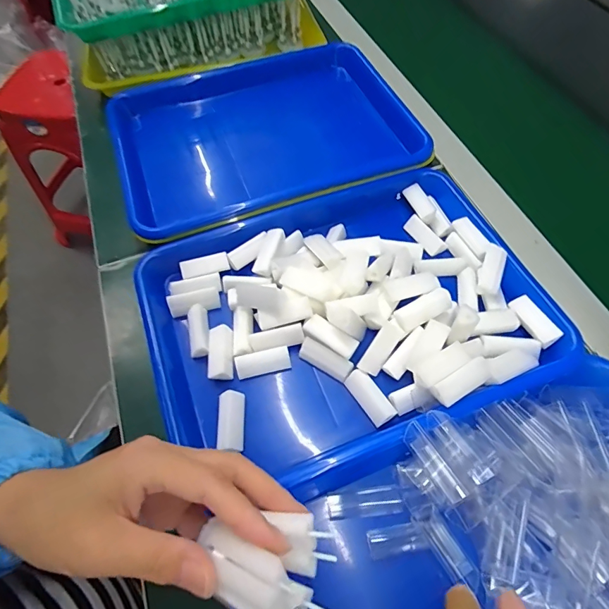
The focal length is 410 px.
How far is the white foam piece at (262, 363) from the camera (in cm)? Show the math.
Edge pixels: (235, 369), (290, 357)
Physical size ≈ 4.7 cm
Size in the image = √((290 - 235)² + (369 - 357)²) = 56 px
Depth = focal length · physical size / size in the image = 410 · 4.7 / 56 = 34.4 cm
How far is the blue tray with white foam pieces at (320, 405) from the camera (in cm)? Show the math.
Edge pixels: (166, 436), (563, 312)
Physical size ≈ 37.2 cm
Size in the image = √((563 - 166)² + (436 - 312)²) = 416 px
Depth = focal length · physical size / size in the image = 410 · 37.2 / 416 = 36.7 cm
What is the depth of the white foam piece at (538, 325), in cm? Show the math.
Edge pixels: (514, 299), (555, 342)
Physical size ≈ 5.2 cm
Size in the image = √((555 - 514)² + (342 - 299)²) = 59 px
Depth = focal length · physical size / size in the image = 410 · 5.2 / 59 = 36.1 cm
